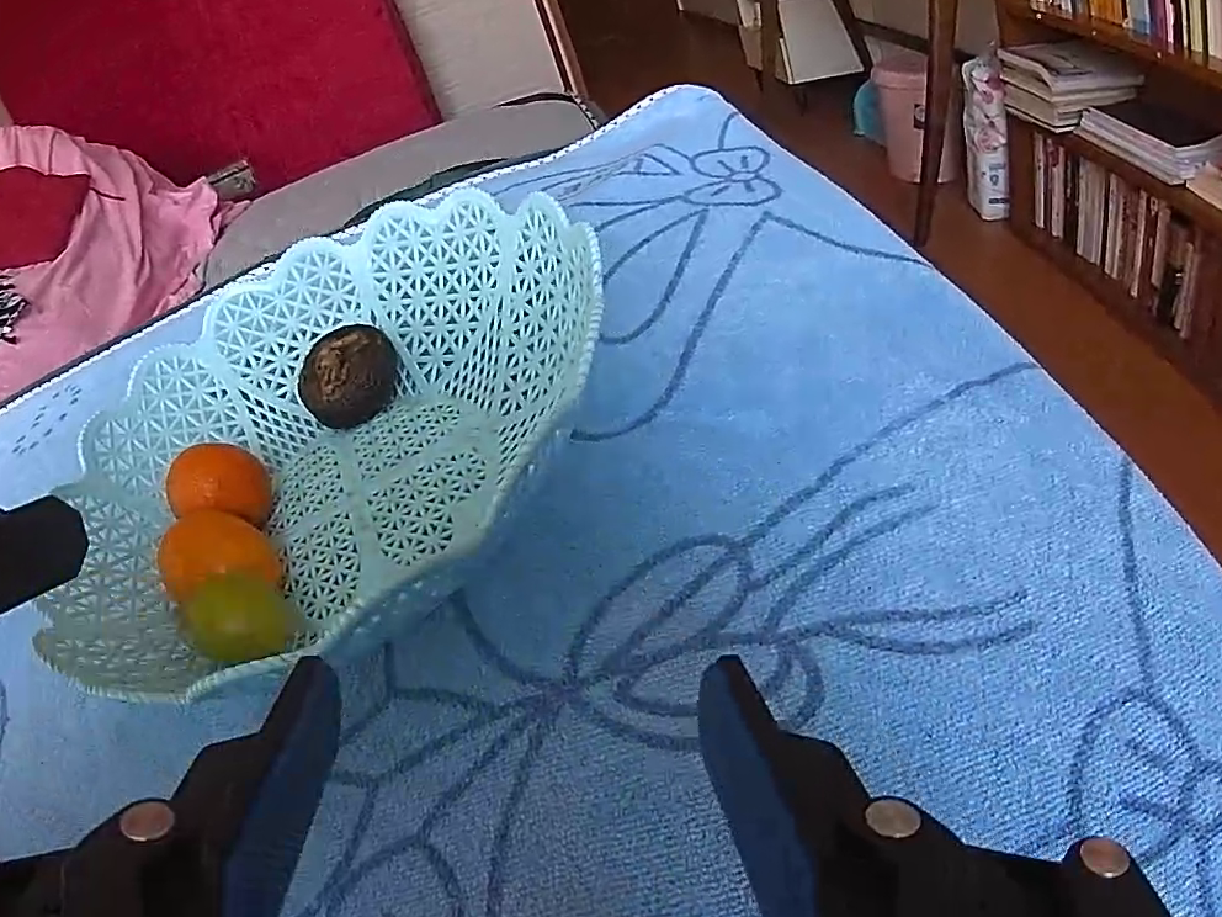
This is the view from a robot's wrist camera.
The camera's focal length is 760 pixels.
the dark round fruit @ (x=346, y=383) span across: 4.2 cm.
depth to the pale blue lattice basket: 27.6 cm.
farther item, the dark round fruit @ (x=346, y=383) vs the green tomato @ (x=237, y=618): The dark round fruit.
